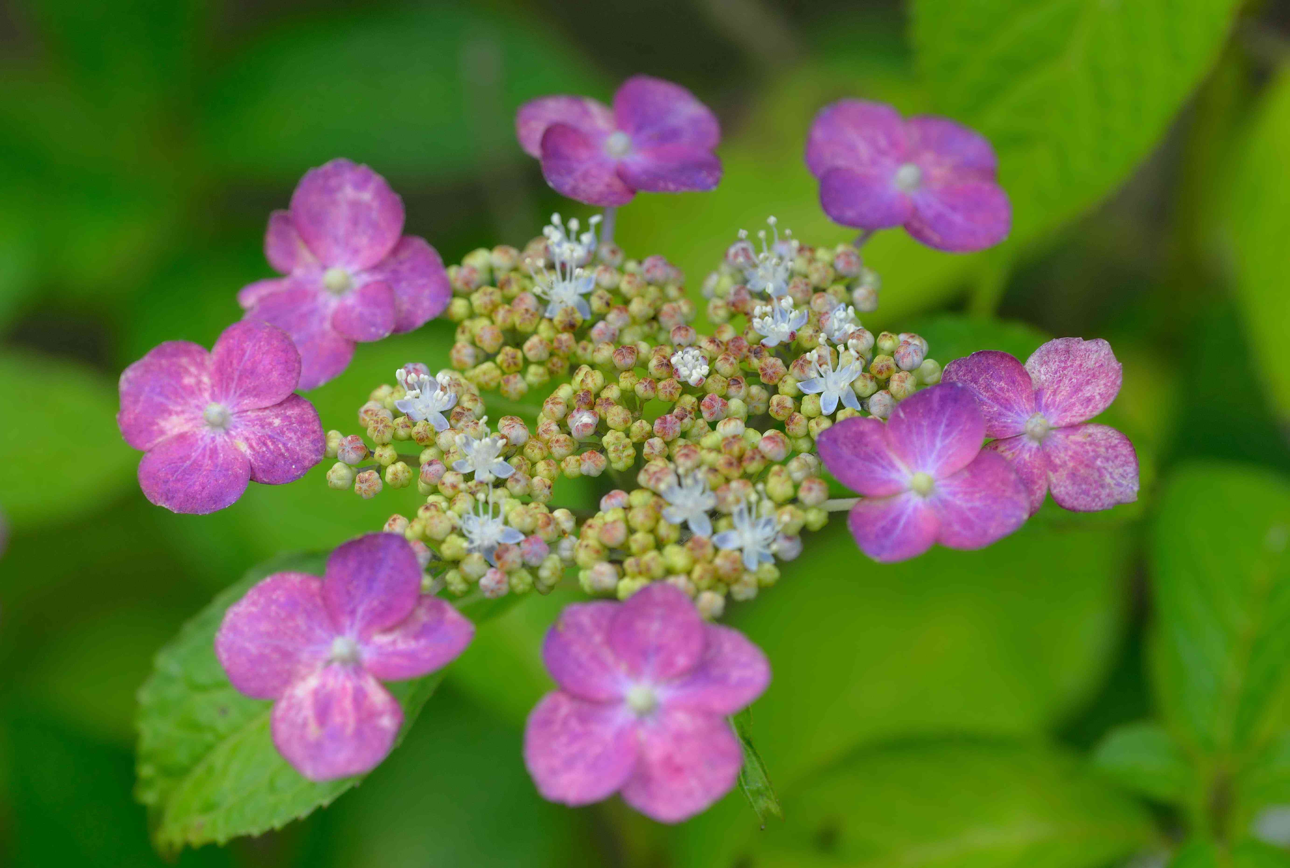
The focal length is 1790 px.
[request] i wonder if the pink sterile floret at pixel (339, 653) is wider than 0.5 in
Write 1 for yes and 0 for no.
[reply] 1
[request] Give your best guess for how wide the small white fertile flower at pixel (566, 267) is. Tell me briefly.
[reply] Roughly 0.3 in.
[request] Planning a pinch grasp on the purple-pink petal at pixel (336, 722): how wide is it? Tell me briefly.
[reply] It measures about 0.5 in.
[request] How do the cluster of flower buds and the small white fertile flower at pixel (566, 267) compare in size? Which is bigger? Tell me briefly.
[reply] The cluster of flower buds, I'd say.
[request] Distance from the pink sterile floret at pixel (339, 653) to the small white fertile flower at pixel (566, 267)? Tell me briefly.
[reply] I'd say 2.2 in.
